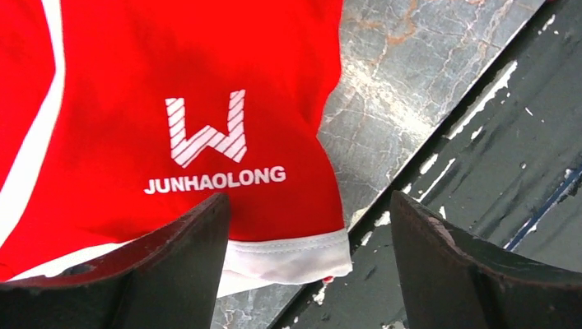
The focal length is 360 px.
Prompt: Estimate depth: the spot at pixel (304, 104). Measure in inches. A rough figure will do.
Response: 6 in.

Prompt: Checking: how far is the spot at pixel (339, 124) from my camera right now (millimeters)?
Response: 162 mm.

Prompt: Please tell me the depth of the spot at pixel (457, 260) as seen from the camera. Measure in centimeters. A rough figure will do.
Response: 8 cm.

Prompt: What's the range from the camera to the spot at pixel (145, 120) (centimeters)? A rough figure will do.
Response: 16 cm.

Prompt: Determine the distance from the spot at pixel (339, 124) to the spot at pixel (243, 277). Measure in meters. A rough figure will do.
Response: 0.08 m.

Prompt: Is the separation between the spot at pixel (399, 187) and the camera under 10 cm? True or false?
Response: False.

